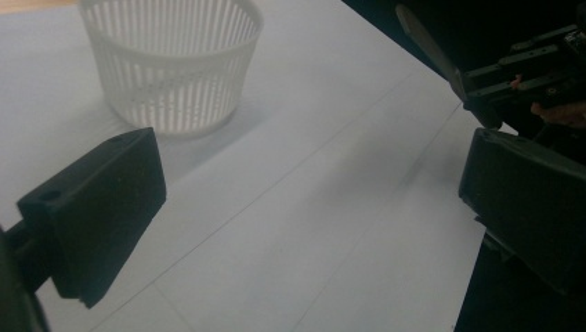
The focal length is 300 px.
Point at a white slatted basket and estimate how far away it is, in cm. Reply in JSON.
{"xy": [173, 44], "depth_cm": 29.7}
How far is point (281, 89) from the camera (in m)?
0.366
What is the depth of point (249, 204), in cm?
26.2
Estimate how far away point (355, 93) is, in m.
0.416
